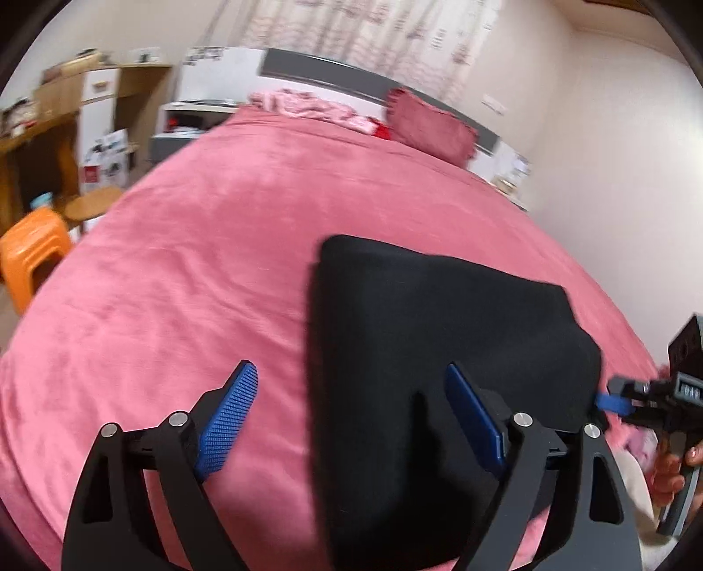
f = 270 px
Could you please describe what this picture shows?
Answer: A bedroom seen from a gripper's camera, with a dark piece of fabric lying on a large pink-covered bed, a pillow near the headboard, and an orange stool and furniture to the left.
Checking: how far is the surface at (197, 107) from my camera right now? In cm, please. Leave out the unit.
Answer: 105.2
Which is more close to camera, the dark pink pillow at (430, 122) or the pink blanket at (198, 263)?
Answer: pink blanket
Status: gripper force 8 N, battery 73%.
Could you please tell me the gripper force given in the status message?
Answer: 8 N
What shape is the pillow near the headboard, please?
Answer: Roughly rectangular
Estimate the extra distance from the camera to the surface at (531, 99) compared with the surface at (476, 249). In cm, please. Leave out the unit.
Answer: 104.9
